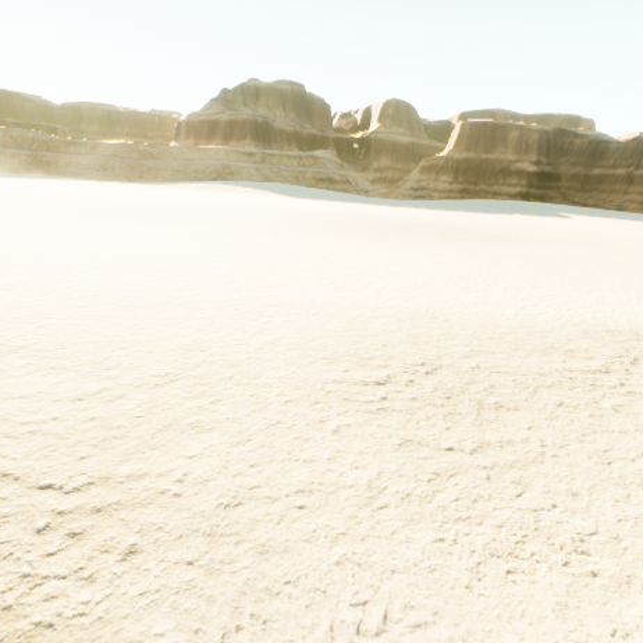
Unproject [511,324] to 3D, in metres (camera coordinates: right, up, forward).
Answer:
(3.75, -0.08, 9.34)

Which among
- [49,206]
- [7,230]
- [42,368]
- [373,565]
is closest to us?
[373,565]

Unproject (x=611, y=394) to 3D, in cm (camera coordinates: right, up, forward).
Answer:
(386, -99, 638)

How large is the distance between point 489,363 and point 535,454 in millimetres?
2509

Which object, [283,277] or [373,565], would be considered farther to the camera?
[283,277]

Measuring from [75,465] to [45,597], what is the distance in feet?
4.38

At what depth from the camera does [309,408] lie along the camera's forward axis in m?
5.10

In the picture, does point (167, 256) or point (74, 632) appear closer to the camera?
point (74, 632)

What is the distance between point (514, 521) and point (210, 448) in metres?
2.64

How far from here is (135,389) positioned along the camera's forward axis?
5105mm

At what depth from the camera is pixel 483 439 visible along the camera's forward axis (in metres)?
4.87

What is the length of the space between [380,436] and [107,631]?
3.00 meters

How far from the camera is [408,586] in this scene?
293 cm

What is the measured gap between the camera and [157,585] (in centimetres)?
267

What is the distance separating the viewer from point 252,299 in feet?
31.1

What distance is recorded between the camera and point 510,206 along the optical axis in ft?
241

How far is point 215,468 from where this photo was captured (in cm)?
386

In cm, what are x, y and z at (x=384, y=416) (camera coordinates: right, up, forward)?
(69, -108, 510)

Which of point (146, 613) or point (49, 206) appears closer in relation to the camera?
point (146, 613)

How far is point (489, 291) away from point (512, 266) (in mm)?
5496

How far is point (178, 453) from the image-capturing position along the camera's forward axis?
4.00m

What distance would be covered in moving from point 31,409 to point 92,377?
906 mm

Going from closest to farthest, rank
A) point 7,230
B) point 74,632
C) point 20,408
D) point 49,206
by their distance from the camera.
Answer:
point 74,632, point 20,408, point 7,230, point 49,206
